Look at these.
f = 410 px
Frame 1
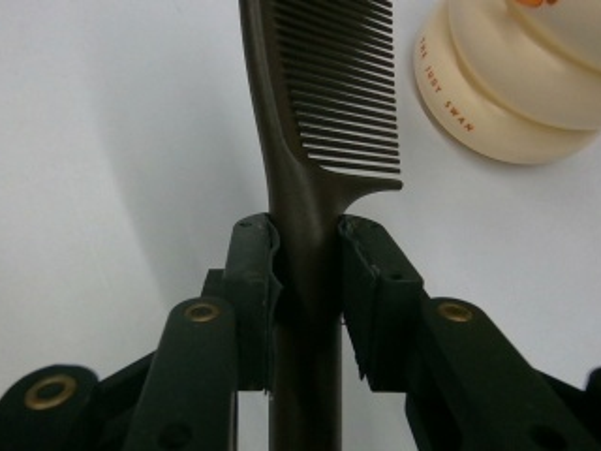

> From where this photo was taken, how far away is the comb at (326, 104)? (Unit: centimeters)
9.1 centimeters
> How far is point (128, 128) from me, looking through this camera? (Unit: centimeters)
18.0 centimeters
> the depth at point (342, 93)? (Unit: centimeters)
9.4 centimeters
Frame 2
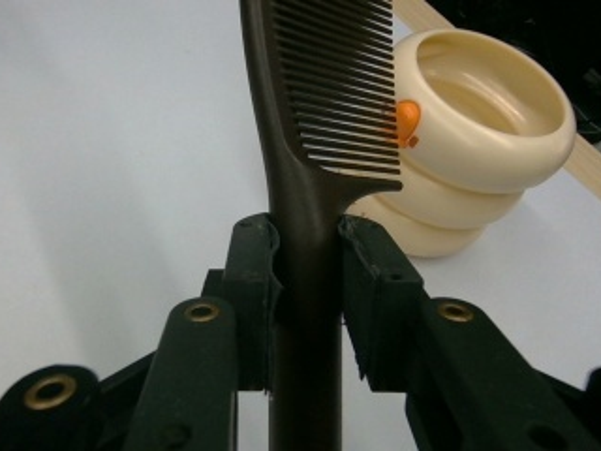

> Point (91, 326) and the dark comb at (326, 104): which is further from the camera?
Point (91, 326)
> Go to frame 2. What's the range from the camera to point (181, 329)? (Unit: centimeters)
6.4 centimeters
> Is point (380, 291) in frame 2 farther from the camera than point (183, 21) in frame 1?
No
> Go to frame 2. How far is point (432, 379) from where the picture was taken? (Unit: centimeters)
6.8 centimeters
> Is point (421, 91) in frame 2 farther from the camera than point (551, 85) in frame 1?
Yes
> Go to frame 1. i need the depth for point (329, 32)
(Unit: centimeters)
9.3 centimeters
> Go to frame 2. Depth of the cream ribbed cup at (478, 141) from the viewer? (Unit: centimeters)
18.3 centimeters
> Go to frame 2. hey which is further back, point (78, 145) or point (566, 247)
Point (566, 247)
